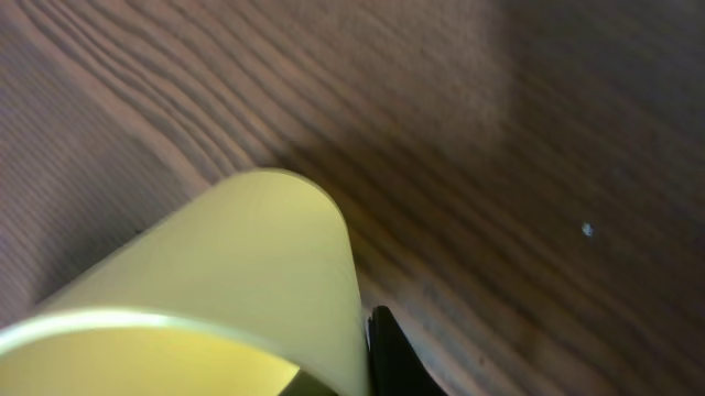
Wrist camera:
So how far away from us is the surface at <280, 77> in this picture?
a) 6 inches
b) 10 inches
a) 6 inches
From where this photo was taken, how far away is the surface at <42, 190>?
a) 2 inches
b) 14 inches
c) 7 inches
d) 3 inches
c) 7 inches
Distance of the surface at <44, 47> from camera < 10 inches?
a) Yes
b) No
a) Yes
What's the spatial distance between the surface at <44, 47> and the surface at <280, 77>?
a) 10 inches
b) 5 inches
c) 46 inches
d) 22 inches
b) 5 inches
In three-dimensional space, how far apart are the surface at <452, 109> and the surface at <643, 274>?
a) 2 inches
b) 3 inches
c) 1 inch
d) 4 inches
d) 4 inches
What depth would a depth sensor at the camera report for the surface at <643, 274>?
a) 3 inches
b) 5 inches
b) 5 inches
